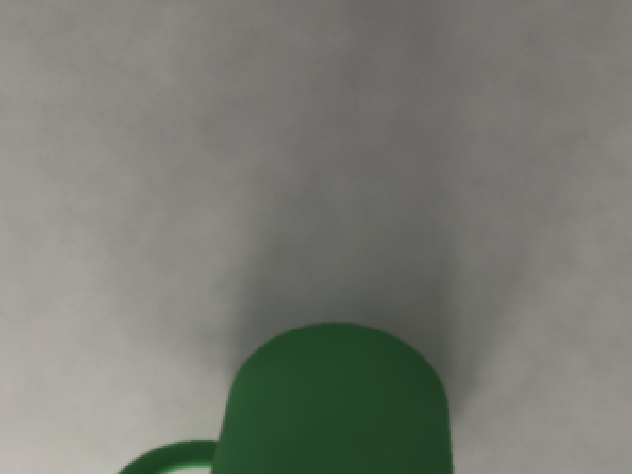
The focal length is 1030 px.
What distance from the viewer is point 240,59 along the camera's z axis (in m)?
0.325

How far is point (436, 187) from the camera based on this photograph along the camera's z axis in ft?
1.115

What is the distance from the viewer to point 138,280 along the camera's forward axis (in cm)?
36.3

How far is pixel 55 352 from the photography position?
0.379 metres

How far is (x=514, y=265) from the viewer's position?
1.151 feet

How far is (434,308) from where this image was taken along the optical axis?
1.183 feet

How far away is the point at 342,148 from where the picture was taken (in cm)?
33.6
